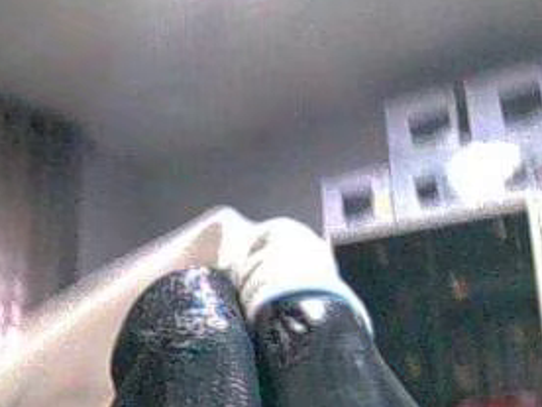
nearer the camera? the surface at column 334, row 337 or the surface at column 4, row 374
Reply in plain English. -> Between the surface at column 334, row 337 and the surface at column 4, row 374, the one closer to the camera is the surface at column 334, row 337.
If I'm looking through this camera, how far away is the surface at column 262, row 329? Reply in plain English. -> The camera sees the surface at column 262, row 329 at a depth of 81 mm.
How far does the camera sit from the surface at column 348, row 354? Reply in plain English. -> Relative to the camera, the surface at column 348, row 354 sits at a depth of 74 mm.
I want to know how far the surface at column 193, row 398 is from the camera. Reply in plain English. -> The surface at column 193, row 398 is at a depth of 65 mm.
Estimate, in the real 3D scene, the distance from the surface at column 162, row 331 to the surface at column 262, row 329. Reply in plain English. -> The actual distance between the surface at column 162, row 331 and the surface at column 262, row 329 is close to 11 mm.
